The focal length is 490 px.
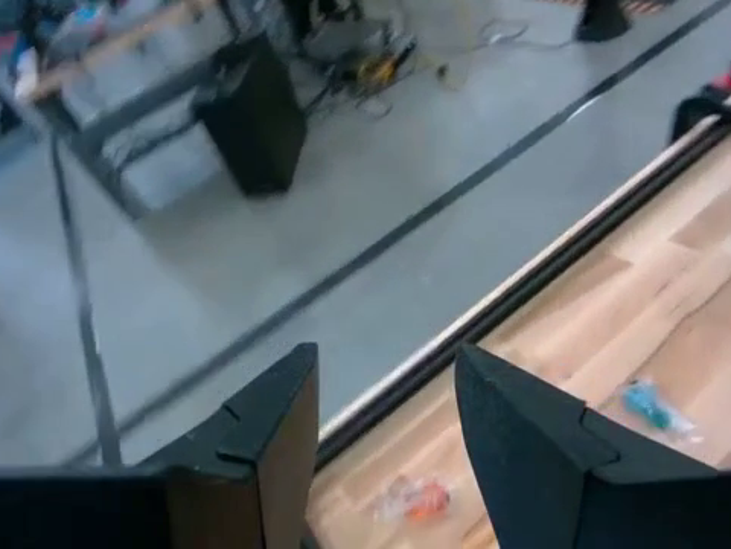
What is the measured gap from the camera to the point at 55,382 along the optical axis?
6.725 feet

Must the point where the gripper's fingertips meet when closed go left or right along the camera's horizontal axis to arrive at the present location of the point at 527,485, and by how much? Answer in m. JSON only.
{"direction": "right", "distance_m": 0.019}

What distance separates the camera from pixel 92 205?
3.067 meters

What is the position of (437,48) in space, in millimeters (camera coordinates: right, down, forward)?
(438, -1382, 3039)

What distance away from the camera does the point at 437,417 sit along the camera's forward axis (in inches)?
20.26

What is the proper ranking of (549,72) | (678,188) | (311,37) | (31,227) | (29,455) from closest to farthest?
1. (678,188)
2. (29,455)
3. (549,72)
4. (31,227)
5. (311,37)

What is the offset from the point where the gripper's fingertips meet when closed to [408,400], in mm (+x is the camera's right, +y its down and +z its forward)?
(41, 116, 427)

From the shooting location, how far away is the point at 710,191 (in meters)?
0.604

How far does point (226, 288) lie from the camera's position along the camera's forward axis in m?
2.122

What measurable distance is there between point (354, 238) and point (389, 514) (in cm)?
166.5

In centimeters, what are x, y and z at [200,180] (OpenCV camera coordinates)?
(-96.9, -54.7, 284.5)

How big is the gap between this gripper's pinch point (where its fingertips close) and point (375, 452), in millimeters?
431

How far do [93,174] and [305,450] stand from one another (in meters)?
2.898

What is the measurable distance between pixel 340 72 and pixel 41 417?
2511 mm

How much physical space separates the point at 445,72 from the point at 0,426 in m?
2.784

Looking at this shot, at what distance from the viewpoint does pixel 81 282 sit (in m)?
2.521

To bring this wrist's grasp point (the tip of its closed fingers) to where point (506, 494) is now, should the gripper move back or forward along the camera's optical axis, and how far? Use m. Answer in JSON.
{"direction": "back", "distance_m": 0.029}

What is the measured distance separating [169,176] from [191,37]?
2.936 feet

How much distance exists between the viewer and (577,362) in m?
0.509

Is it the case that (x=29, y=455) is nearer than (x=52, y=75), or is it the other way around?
(x=29, y=455)

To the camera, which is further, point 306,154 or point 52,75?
point 306,154

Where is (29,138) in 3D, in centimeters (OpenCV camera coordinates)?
(-272.3, -110.5, 385.4)

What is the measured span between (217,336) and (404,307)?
76.3cm

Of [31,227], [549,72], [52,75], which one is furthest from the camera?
[31,227]

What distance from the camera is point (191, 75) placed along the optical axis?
252.7 centimetres

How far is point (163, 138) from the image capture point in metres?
2.797

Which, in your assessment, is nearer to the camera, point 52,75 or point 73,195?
point 52,75
